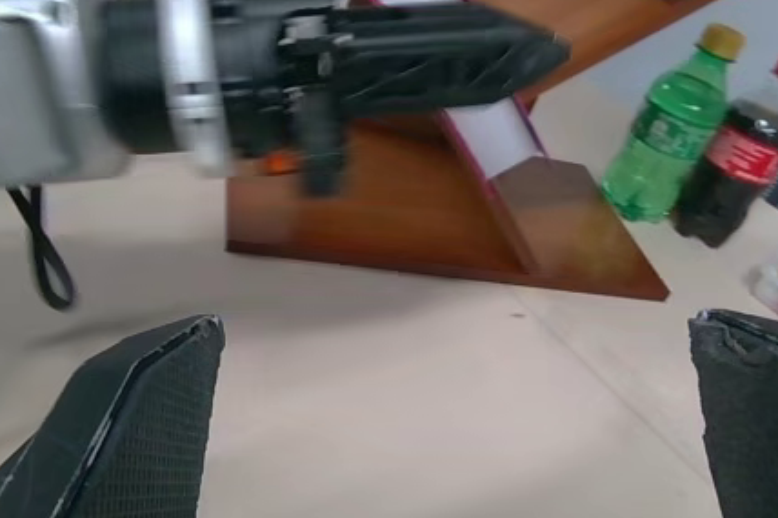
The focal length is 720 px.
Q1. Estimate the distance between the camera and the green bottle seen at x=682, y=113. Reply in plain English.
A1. The green bottle seen at x=682, y=113 sits about 51.3 centimeters away.

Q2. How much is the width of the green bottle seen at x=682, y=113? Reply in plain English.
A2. About 5.4 centimeters.

